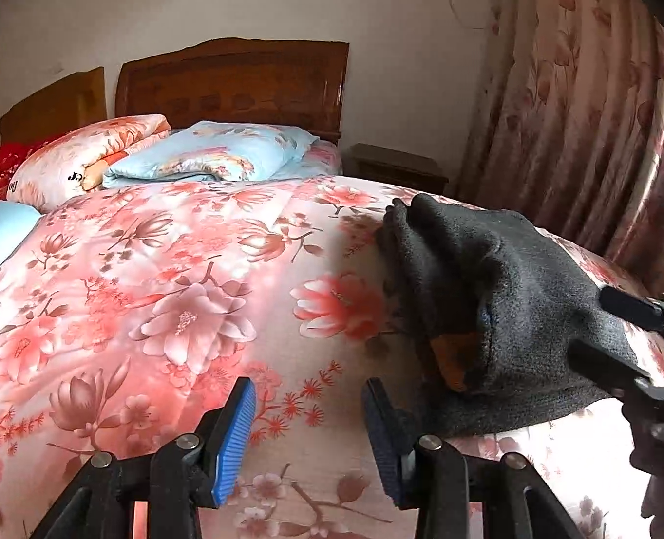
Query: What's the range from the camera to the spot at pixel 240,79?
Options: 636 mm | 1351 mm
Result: 1351 mm
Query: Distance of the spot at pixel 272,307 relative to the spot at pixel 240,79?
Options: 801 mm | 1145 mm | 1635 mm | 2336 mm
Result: 1635 mm
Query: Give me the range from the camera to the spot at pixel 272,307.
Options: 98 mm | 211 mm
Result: 211 mm
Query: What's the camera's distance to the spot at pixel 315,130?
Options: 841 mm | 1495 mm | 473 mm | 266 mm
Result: 1495 mm
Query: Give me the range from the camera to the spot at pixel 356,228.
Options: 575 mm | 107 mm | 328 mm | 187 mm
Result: 328 mm
